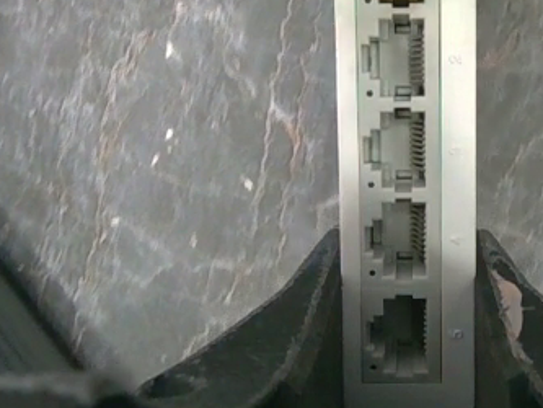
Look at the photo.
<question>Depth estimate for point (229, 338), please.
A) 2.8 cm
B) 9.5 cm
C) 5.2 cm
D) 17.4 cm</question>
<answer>B</answer>
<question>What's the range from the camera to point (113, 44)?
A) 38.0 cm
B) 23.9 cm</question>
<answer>B</answer>
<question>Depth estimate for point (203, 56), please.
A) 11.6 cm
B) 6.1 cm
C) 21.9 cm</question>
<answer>C</answer>
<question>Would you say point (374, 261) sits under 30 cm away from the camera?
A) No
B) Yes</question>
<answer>B</answer>
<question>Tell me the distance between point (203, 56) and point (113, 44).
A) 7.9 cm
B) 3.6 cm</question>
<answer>B</answer>
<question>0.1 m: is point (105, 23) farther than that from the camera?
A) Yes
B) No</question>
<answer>A</answer>
